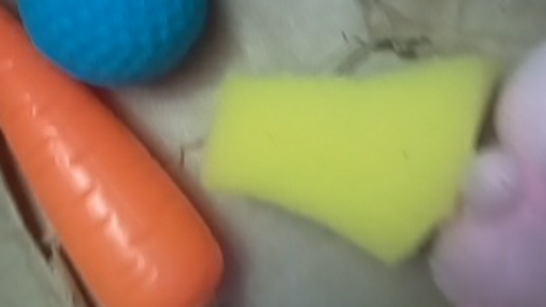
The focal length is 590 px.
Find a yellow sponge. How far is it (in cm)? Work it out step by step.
Position in the image: (366, 155)
Endpoints: (221, 101), (463, 169)
Apparent size = sqrt((463 - 221)^2 + (169 - 101)^2) = 251 px
Real size ≈ 5.1 cm
Depth = focal length * real size / apparent size = 590 * 5.1 / 251 = 12.0 cm
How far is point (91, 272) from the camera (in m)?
0.126
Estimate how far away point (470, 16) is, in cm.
13.9
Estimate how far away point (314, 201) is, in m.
0.120
